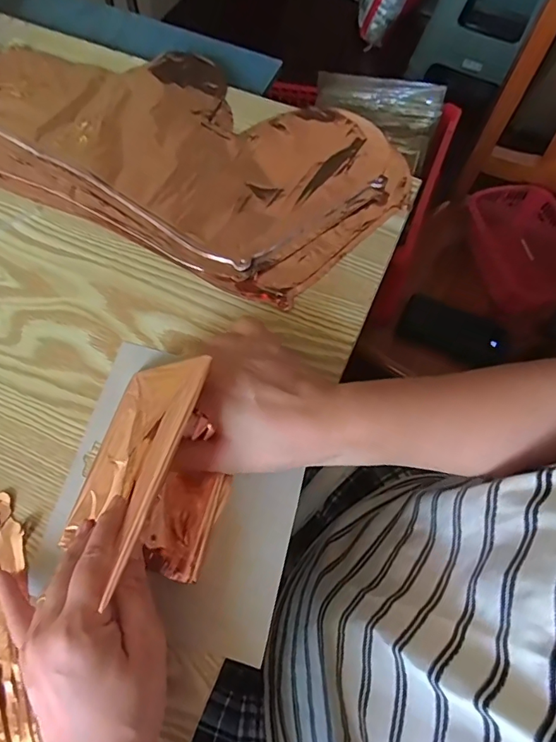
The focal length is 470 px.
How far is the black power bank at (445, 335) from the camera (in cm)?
72.4
